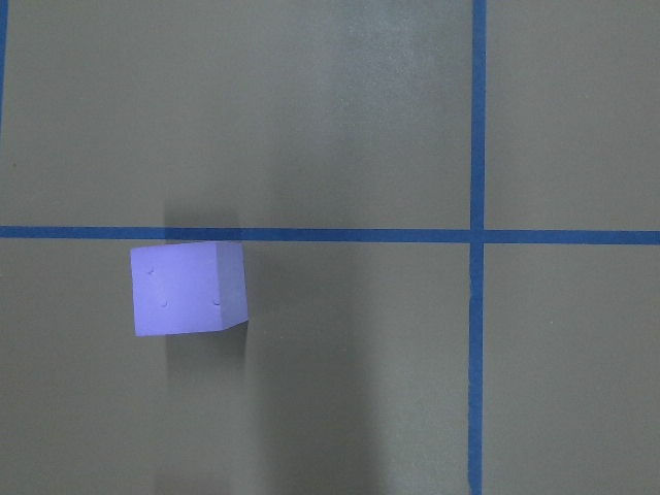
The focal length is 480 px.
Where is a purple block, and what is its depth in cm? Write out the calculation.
Location: (189, 286)
Opposite edges: (133, 292), (244, 284)
Apparent size = sqrt((244 - 133)**2 + (292 - 284)**2) = 111 px
Actual size ~ 8.0 cm
Distance = focal length * actual size / apparent size = 480 * 8.0 / 111 = 34.6 cm
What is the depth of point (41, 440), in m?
0.391
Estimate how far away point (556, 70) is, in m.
0.355
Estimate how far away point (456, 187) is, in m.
0.361
